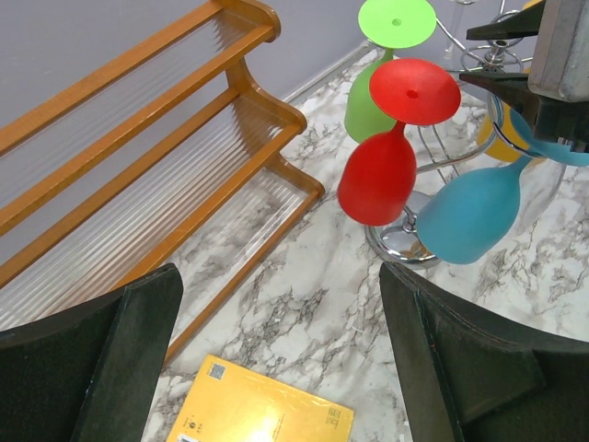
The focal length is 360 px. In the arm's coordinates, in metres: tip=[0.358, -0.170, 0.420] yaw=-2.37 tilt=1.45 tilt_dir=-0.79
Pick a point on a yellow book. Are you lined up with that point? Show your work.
Yellow book: at (234, 404)
Spot straight below the gripper: (299, 401)
Error right in the picture ≈ -0.086 m
Error up in the picture ≈ -0.004 m
Picture right, in the arm's axes = (cos(yaw), sin(yaw)) = (cos(-2.37), sin(-2.37)) = (-0.717, -0.697)
Picture up, in the arm's axes = (-sin(yaw), cos(yaw)) = (0.697, -0.717)
Move = error right * picture right + error up * picture up = -0.086 * (-0.717, -0.697) + (-0.004) * (0.697, -0.717) = (0.059, 0.063) m
Target = tip + move = (0.358, -0.170) + (0.059, 0.063) = (0.417, -0.107) m
Distance to move = sqrt(0.059^2 + 0.063^2) = 0.086 m
Lined up (within 0.02 m)? 0.086 >= 0.02, so no
